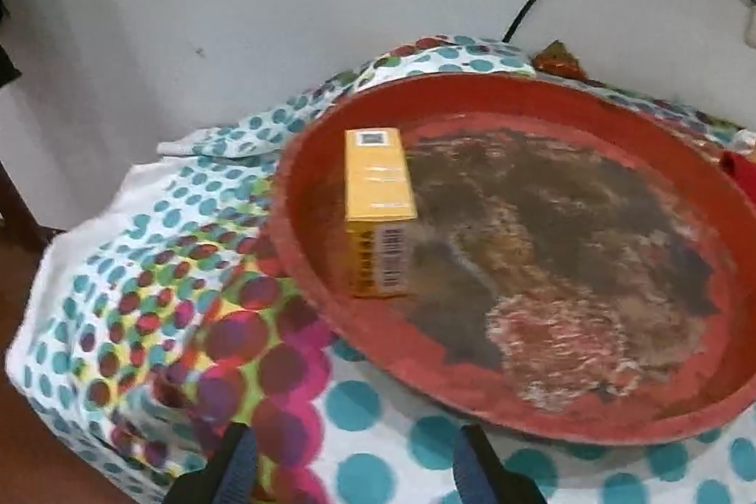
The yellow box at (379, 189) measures 1.2 in across.
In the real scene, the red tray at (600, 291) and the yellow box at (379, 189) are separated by 5.3 in, point to point.
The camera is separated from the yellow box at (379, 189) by 7.9 in.
